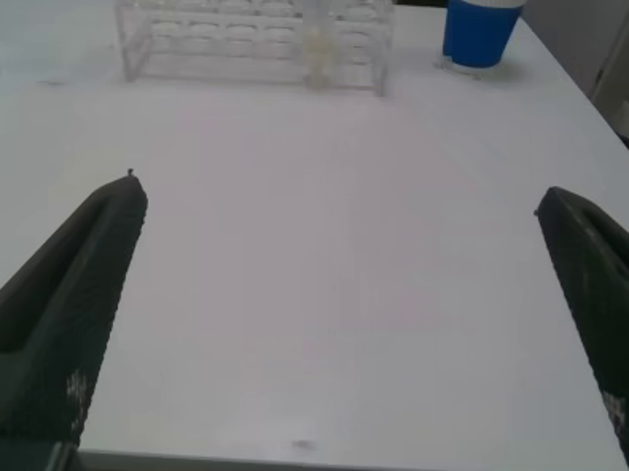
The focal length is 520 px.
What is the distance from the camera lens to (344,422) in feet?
0.783

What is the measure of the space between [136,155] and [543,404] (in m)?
0.311

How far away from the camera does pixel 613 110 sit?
1.722 m

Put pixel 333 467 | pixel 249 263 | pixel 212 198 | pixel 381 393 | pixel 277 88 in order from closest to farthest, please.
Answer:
pixel 333 467 < pixel 381 393 < pixel 249 263 < pixel 212 198 < pixel 277 88

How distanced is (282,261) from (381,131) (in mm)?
173

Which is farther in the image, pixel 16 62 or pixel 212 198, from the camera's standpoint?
pixel 16 62

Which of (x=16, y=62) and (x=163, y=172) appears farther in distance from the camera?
(x=16, y=62)

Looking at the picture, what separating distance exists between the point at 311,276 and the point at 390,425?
0.097 m

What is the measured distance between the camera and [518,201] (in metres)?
0.370

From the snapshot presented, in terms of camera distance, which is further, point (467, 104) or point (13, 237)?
point (467, 104)

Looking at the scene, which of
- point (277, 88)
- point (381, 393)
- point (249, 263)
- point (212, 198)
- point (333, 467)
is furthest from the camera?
point (277, 88)

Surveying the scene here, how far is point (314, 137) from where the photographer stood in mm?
414

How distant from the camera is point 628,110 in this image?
1.709 metres

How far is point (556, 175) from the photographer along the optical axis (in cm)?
39.7

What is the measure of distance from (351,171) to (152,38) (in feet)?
0.799

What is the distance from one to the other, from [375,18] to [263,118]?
0.152 meters

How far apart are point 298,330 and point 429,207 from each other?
0.139 m

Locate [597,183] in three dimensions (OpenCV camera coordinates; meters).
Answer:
(0.212, -0.039, 0.391)

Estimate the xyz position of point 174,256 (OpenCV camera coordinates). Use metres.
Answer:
(-0.084, 0.013, 0.308)

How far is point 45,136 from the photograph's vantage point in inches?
15.48

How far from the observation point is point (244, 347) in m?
0.264

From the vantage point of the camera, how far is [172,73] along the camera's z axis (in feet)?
1.559

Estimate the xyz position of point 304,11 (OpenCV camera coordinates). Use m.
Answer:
(-0.009, -0.194, 0.442)
